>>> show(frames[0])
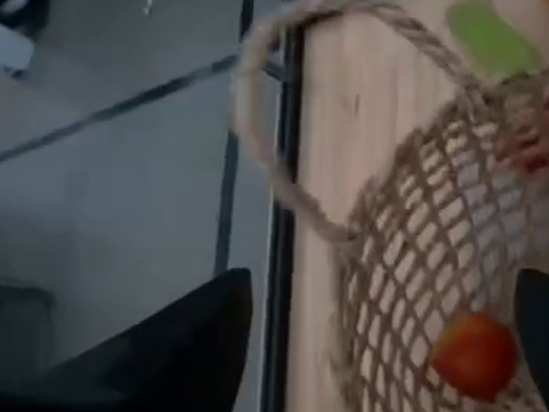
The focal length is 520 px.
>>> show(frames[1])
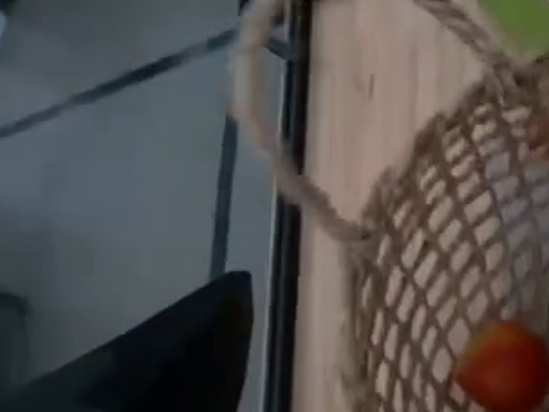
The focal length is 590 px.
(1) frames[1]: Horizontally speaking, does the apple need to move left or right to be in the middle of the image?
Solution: left
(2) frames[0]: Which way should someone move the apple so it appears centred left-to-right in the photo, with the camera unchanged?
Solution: left
